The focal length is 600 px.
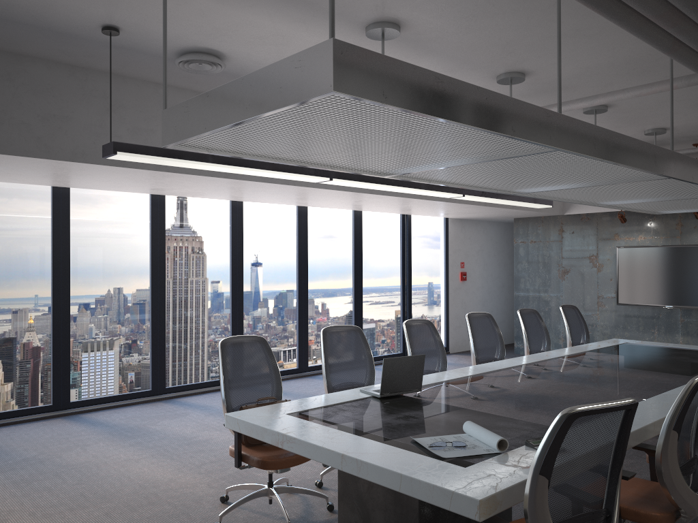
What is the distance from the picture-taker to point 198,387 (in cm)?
793

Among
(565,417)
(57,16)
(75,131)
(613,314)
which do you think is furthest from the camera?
(613,314)

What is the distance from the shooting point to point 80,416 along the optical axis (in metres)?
6.72

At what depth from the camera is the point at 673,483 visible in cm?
287

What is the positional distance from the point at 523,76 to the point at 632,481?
3.45 meters

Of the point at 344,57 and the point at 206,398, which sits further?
the point at 206,398

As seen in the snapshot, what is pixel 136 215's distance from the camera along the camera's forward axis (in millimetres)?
7407

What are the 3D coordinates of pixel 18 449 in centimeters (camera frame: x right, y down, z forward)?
(-302, 172, 553)

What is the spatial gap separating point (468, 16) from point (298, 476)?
364cm

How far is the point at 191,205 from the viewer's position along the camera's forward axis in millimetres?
7905

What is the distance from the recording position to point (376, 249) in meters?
10.2

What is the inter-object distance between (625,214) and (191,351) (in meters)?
7.08

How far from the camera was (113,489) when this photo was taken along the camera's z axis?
4.51m

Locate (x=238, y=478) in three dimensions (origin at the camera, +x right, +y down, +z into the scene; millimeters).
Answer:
(-864, 1703, 4743)

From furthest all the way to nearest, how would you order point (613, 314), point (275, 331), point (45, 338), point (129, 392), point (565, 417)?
point (613, 314) → point (275, 331) → point (129, 392) → point (45, 338) → point (565, 417)

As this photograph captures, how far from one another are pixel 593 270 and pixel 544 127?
25.4 ft

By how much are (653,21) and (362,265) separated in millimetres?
7331

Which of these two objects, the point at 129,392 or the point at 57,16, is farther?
the point at 129,392

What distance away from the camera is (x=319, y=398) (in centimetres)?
417

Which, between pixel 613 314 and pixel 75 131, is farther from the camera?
pixel 613 314

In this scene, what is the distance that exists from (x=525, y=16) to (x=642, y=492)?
3040 mm

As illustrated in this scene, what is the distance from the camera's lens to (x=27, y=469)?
4.97m

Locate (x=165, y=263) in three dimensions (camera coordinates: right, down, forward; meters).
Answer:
(-2.32, 0.03, 7.64)
